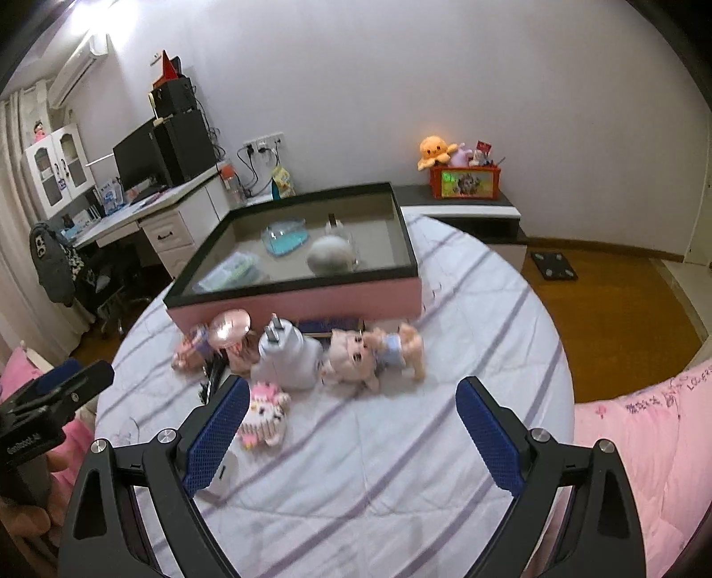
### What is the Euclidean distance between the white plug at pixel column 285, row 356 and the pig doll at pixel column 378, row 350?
7.1 centimetres

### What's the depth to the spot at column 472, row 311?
25.2 centimetres

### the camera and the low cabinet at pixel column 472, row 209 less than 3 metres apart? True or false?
true

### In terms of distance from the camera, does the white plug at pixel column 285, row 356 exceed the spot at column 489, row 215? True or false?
false

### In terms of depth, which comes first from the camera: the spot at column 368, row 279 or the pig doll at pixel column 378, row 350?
the pig doll at pixel column 378, row 350

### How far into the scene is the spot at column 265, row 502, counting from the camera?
15.2 centimetres

